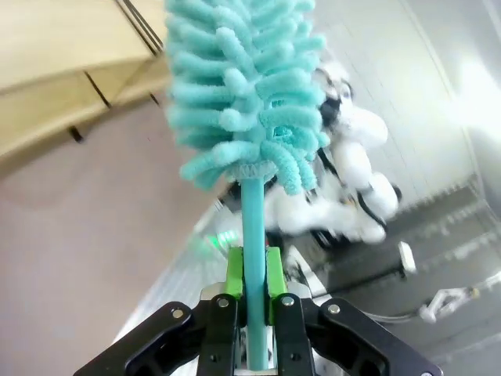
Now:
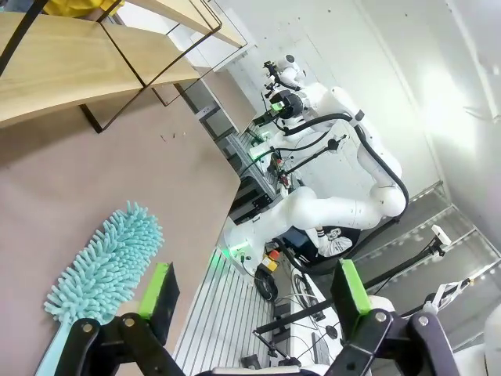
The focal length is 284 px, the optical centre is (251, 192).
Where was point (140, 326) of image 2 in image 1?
on the gripper
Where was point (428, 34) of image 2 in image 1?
[461, 19]
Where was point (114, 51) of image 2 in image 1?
[80, 75]
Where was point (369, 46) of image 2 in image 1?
[404, 29]
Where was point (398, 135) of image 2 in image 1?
[433, 123]
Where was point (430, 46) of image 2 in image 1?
[463, 33]
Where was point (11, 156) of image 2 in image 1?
[1, 174]
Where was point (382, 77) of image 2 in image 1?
[418, 61]
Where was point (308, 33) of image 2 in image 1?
[340, 13]
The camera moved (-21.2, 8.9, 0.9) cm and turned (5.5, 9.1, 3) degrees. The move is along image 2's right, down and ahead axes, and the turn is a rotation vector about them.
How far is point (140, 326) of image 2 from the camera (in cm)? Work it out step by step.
Same point in image 1: it moves with the camera, so can't triangulate
Depth: about 9.2 cm
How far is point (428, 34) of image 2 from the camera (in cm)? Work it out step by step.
Same point in image 1: (461, 19)
Lens distortion: too large to triangulate
Depth: about 190.9 cm
